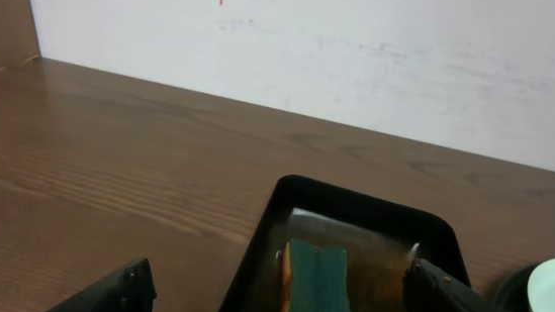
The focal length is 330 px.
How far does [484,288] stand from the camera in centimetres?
32.4

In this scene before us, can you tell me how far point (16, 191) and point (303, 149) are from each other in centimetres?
35.0

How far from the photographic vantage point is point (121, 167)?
15.35 inches

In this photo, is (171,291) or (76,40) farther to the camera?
(76,40)

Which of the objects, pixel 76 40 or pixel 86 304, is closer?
pixel 86 304

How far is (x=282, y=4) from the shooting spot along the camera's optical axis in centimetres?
51.6

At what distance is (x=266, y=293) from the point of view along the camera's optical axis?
0.274 metres

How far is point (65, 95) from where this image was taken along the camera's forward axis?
521 mm

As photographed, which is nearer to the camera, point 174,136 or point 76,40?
point 174,136

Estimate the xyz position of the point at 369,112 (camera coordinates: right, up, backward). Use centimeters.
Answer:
(16.3, 7.7, -58.1)

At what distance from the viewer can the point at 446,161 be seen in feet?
1.809

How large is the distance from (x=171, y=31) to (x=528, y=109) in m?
0.619

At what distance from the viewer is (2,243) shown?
275mm

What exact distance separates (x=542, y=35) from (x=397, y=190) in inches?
12.72

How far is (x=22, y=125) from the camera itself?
0.430m

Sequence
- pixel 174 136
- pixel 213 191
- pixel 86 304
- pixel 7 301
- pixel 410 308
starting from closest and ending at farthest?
1. pixel 86 304
2. pixel 410 308
3. pixel 7 301
4. pixel 213 191
5. pixel 174 136

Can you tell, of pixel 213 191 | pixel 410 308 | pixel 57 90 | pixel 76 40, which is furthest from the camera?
pixel 76 40

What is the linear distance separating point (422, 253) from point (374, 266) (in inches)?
2.49

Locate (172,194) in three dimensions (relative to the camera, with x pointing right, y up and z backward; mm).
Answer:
(-117, -43, -364)

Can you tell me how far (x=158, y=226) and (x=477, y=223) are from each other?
0.385 m

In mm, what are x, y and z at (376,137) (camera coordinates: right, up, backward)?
(174, 32, -578)

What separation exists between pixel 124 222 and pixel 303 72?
37.5 cm

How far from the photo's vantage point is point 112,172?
0.380 meters
